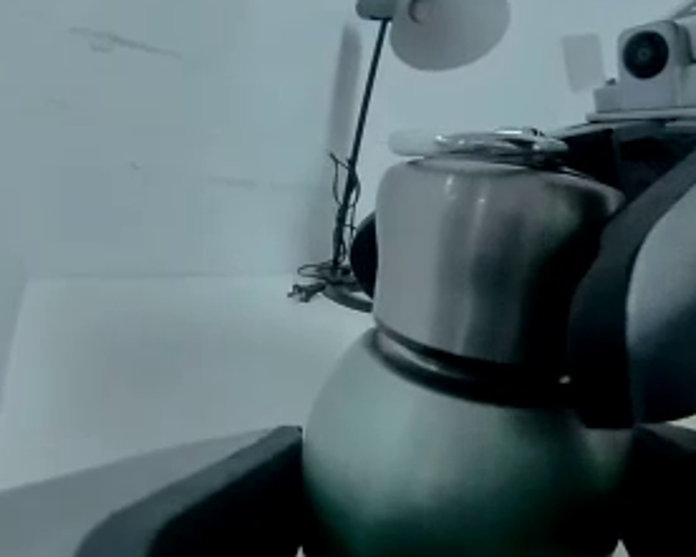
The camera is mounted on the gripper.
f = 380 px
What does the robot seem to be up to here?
It seems to be gripping or handling a rounded container with a metallic upper part.
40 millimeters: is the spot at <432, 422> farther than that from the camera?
Yep
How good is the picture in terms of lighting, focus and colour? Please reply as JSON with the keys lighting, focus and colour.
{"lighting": "dim", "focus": "soft and slightly blurry", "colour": "muted with a cool blue-green tint"}
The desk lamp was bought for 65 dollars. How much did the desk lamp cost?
65 dollars
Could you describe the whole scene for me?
A rounded container with a shiny metallic upper part and a pale green lower part fills much of the view, with dark gripper parts at the lower edges. Behind it, a lamp on a thin dark pole with a tangled cord stands on a white surface against a pale, scuffed wall. A white device with a round dark lens sits at the upper right.
